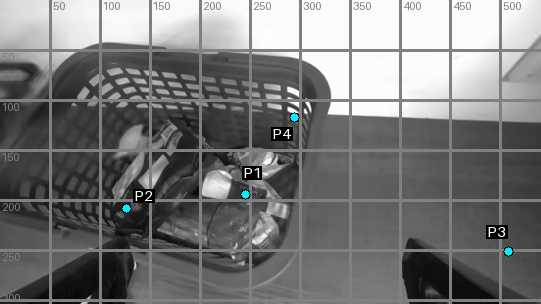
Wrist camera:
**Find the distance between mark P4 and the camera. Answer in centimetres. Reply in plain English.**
Roughly 46.6 cm.

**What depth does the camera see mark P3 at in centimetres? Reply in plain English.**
Around 49.2 cm.

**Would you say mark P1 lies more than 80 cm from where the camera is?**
no

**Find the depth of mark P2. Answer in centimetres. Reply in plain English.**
About 46.1 cm.

